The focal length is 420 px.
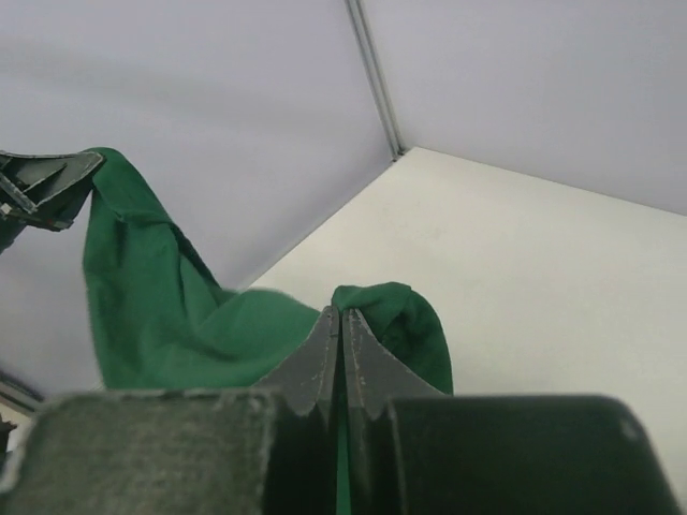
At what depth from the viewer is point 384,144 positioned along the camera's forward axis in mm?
1173

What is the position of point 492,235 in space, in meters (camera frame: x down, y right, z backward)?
(-0.054, 0.284, -0.806)

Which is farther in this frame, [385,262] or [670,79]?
[385,262]

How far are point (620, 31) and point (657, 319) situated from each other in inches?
16.22

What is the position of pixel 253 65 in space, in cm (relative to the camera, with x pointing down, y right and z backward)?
(-40.0, -18.4, -84.4)

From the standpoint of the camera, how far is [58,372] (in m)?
0.840

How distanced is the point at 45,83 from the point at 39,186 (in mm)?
357

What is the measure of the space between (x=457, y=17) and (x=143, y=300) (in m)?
0.734

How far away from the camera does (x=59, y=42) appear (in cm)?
63.5

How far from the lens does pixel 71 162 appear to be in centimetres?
41.3

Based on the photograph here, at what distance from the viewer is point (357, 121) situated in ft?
3.529

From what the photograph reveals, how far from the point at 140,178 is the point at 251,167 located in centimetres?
53.3

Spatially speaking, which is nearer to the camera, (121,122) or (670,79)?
(670,79)

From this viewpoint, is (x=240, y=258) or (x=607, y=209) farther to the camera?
(x=240, y=258)

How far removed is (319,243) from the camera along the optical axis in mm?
961

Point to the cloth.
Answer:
(161, 311)

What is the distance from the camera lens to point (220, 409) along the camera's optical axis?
33 millimetres

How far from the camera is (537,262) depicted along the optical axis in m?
0.728
